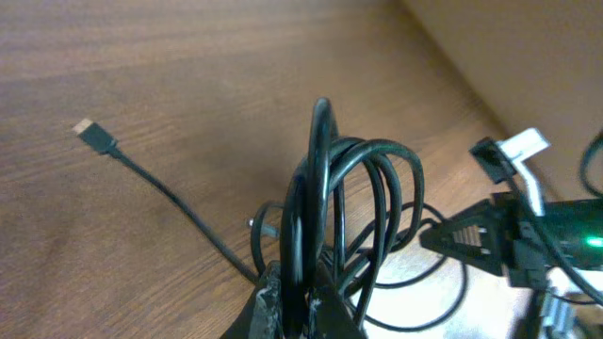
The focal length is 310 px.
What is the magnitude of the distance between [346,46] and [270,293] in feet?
1.995

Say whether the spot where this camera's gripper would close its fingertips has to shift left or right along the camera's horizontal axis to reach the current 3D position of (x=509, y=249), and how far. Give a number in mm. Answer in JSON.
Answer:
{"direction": "right", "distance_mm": 196}

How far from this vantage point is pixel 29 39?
1.032ft

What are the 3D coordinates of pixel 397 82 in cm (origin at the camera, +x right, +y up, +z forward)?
(19.7, 18.3, 63.5)

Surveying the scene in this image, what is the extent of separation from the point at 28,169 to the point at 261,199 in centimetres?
21.5

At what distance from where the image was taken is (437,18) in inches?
32.94

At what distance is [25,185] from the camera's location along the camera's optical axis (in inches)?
10.11

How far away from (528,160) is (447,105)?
294 millimetres

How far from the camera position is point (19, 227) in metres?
0.242

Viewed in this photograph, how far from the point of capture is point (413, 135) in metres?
0.574

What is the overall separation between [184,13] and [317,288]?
473 millimetres

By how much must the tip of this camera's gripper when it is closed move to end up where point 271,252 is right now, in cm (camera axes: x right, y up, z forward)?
(-3.2, -5.6, 23.9)

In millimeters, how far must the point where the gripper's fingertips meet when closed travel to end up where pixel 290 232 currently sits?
19

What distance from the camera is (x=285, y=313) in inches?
3.29

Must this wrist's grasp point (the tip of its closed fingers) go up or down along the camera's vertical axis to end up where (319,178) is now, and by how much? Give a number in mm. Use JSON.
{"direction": "up", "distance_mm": 31}

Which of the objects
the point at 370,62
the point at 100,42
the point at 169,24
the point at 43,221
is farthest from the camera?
the point at 370,62

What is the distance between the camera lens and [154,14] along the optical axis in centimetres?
40.9

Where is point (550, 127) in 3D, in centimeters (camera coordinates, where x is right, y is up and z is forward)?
(60.0, 10.4, 73.2)

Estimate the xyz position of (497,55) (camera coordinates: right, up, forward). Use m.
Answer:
(0.495, 0.294, 0.771)

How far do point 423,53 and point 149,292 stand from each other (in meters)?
0.781

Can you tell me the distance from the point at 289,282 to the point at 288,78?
43.3cm

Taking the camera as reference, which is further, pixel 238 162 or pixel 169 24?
pixel 169 24

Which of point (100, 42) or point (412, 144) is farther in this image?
point (412, 144)

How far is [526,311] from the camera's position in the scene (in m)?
0.496

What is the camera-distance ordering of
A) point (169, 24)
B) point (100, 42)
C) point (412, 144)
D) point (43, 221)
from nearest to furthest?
1. point (43, 221)
2. point (100, 42)
3. point (169, 24)
4. point (412, 144)

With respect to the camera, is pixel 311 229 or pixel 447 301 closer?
pixel 311 229

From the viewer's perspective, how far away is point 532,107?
0.748 m
